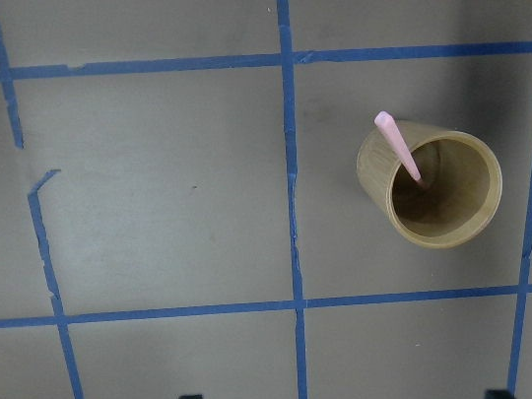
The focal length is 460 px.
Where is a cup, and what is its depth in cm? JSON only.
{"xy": [441, 214], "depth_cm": 37.0}
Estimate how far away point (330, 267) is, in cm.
46.4
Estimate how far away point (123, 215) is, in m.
0.437
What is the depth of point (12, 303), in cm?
46.0
